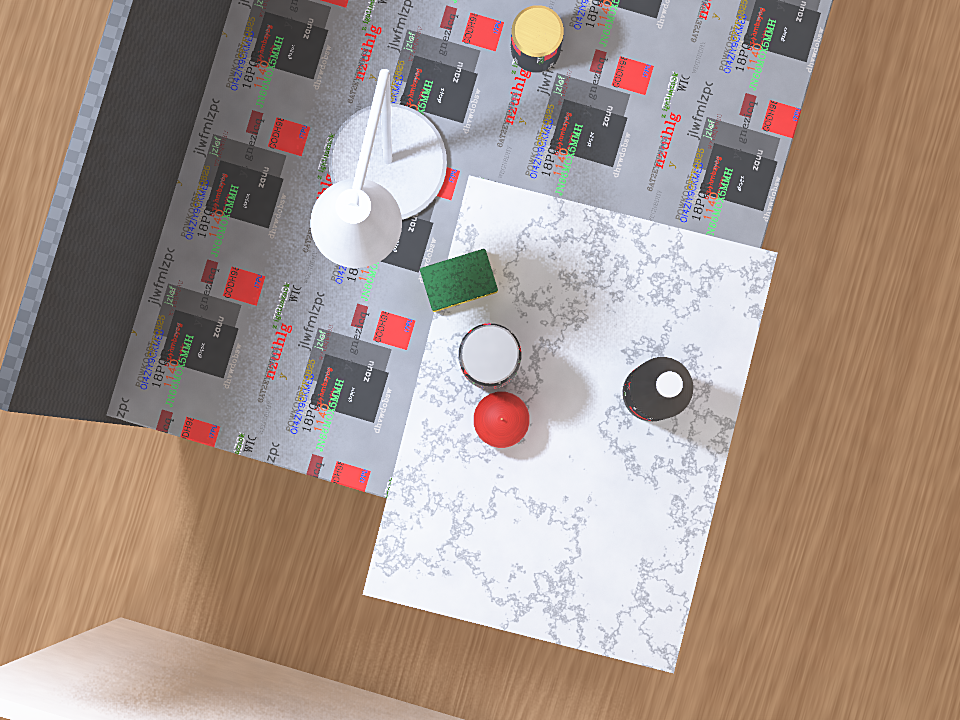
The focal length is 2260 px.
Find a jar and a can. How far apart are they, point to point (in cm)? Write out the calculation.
Jar: pixel (489, 356), depth ≈ 281.4 cm
Can: pixel (536, 38), depth ≈ 286.0 cm
Gap in the image plane ≈ 40.6 cm
Depth gap = 286.0 - 281.4 = 4.6 cm
Straight-line distance = sqrt(gap in the image plane^2 + depth gap^2) = sqrt(40.6^2 + 4.6^2) = 40.9 cm
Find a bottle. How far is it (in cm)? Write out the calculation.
Pixel: (658, 389)
Opposite edges: (644, 362), (671, 416)
Size in the image = sqrt((671 - 644)^2 + (416 - 362)^2) = 60 px
Physical size ≈ 7.3 cm
Distance = focal length * physical size / size in the image = 2260 * 7.3 / 60 = 275.0 cm
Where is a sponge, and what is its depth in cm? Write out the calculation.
Pixel: (459, 280)
Opposite edges: (426, 290), (491, 270)
Size in the image = sqrt((491 - 426)^2 + (290 - 270)^2) = 68 px
Physical size ≈ 8.8 cm
Distance = focal length * physical size / size in the image = 2260 * 8.8 / 68 = 292.5 cm
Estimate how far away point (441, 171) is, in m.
2.957
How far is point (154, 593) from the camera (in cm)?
378.8
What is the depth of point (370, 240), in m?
2.581
